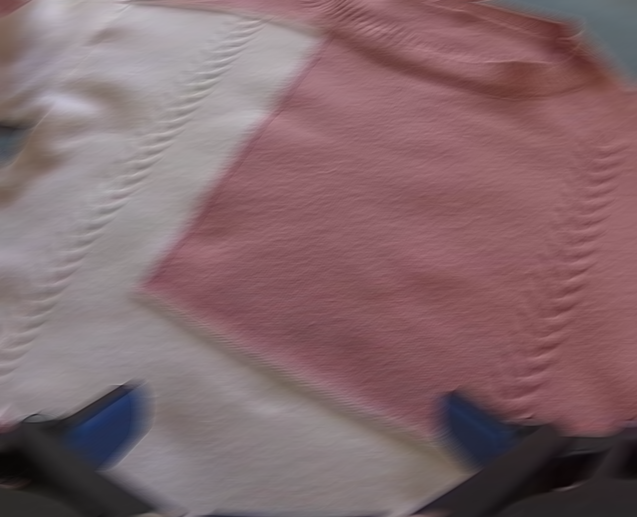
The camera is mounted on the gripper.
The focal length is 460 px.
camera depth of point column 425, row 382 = 19 centimetres.
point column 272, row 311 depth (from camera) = 21 centimetres.
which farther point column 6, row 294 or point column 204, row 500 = Point column 6, row 294.
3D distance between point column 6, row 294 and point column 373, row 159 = 22 centimetres.
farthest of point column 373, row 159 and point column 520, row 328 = Point column 373, row 159.
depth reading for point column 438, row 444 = 18 centimetres.
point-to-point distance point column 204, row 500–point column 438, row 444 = 10 centimetres.
